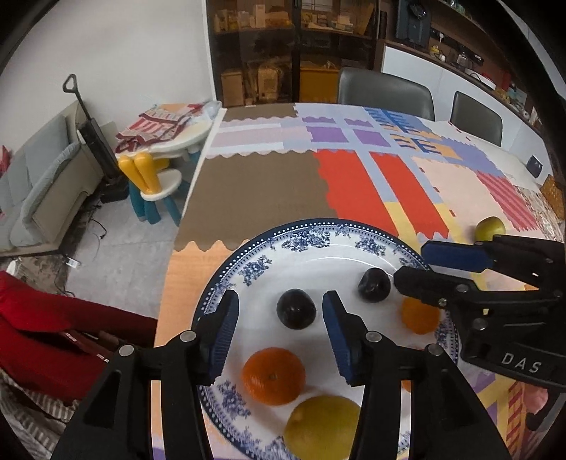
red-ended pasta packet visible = No.
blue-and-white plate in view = Yes.
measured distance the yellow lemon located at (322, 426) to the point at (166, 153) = 113.7 centimeters.
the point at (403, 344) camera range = 14.1 centimeters.
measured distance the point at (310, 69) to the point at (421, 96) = 62.1 centimeters.
